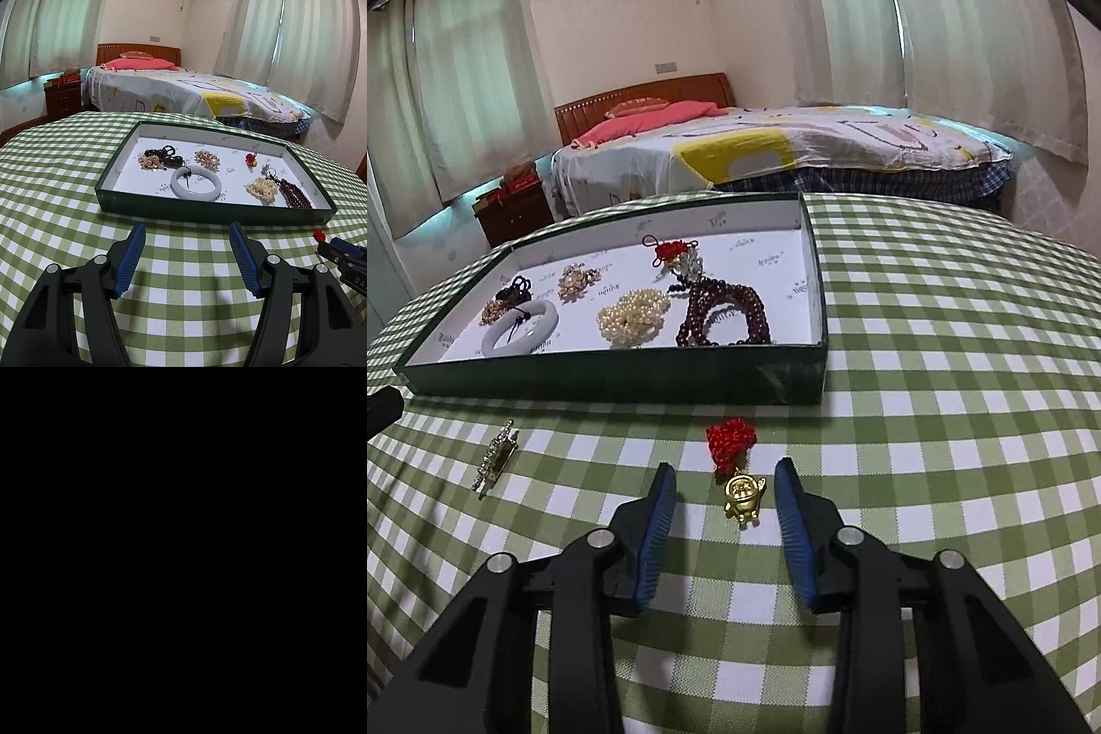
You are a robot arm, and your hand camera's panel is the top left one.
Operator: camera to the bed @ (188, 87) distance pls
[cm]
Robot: 56.0 centimetres
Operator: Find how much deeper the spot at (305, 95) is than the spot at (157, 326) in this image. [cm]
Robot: 107.5 centimetres
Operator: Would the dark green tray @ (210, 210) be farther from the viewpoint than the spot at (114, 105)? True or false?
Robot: False
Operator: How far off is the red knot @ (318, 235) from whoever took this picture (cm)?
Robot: 18.1 centimetres
